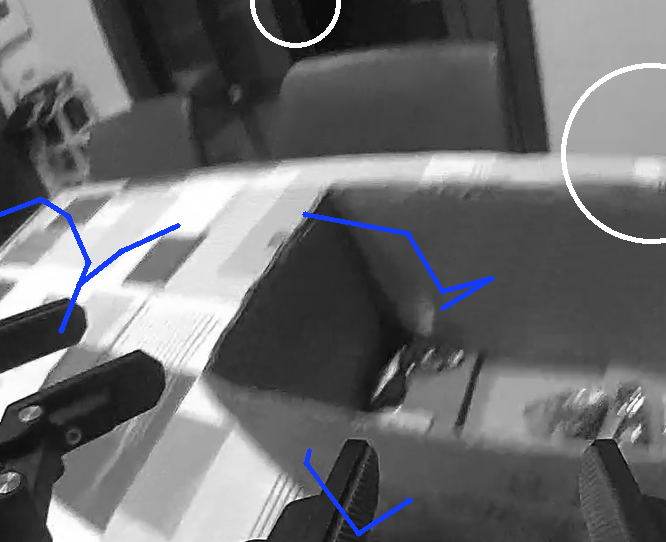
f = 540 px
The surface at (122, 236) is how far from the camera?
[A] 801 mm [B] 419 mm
A
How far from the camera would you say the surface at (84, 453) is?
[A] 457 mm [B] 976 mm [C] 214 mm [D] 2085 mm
A
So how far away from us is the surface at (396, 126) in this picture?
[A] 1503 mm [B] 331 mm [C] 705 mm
C
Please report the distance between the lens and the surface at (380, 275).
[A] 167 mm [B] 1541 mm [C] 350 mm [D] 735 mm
C
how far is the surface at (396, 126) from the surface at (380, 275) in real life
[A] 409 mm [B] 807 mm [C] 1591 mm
A
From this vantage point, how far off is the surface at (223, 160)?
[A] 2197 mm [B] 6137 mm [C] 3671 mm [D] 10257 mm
A
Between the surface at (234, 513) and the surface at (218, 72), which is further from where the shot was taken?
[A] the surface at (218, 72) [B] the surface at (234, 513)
A
